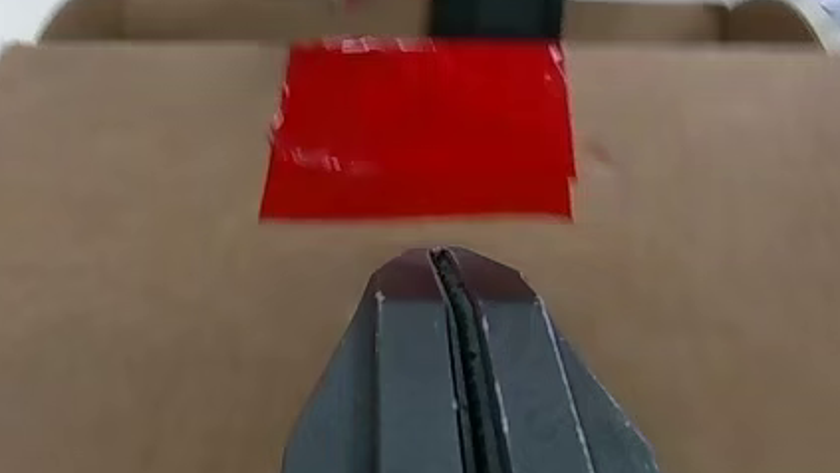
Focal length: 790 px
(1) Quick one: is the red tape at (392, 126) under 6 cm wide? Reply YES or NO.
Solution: YES
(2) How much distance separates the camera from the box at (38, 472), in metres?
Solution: 0.095
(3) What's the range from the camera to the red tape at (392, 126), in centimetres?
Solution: 12.5
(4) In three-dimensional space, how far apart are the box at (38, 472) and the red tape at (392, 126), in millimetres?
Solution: 70
